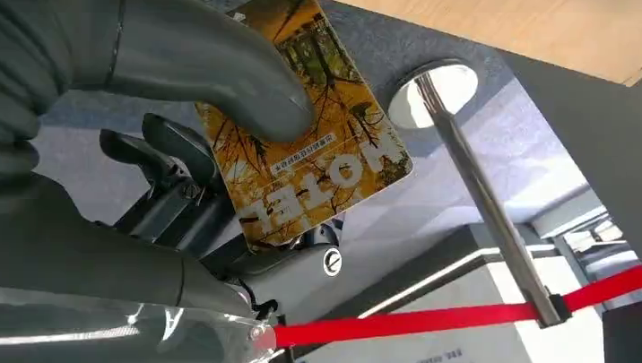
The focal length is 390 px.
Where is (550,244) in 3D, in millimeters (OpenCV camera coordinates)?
(1949, 535, 3394)

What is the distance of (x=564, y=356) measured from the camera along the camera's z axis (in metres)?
2.781

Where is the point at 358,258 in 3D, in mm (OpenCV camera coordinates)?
(279, 591, 3009)

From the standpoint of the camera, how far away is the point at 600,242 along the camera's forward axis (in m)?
3.451

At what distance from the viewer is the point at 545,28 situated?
0.282 m

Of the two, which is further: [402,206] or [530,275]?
[402,206]

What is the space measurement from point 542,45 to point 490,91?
142.1cm

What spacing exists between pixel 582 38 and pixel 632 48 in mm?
65

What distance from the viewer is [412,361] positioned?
3435 millimetres

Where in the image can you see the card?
(337, 119)

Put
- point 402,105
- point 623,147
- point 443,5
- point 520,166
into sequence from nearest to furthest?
point 443,5 → point 623,147 → point 402,105 → point 520,166

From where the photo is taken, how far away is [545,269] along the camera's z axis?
3.212m

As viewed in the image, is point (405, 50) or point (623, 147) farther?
point (405, 50)

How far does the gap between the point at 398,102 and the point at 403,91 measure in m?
0.054

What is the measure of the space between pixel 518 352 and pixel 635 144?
94.98 inches

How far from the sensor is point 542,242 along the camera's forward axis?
3.352m

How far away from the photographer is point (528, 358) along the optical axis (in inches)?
104.83

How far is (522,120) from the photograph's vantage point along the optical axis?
185.6 centimetres
